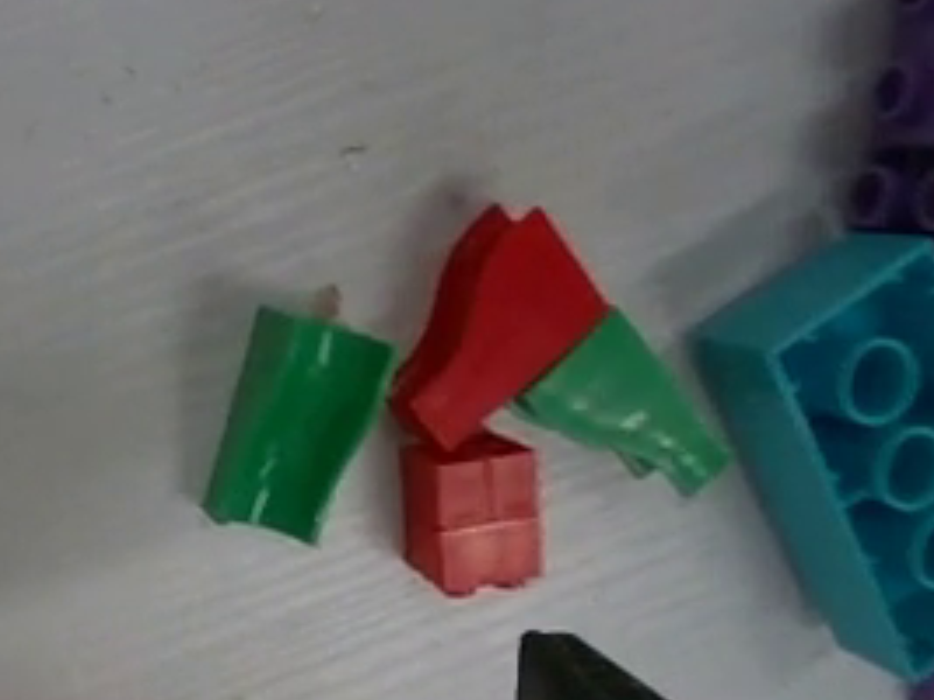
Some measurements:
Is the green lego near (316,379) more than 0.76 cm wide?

yes

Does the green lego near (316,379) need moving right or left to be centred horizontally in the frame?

right

